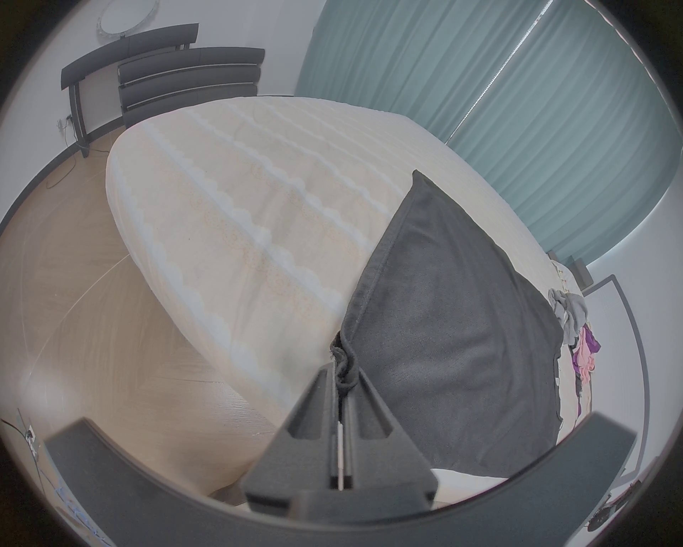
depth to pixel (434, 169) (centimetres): 44.1
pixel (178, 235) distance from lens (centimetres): 11.9
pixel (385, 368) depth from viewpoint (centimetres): 12.4
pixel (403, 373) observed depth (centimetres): 12.6
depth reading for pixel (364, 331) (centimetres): 13.3
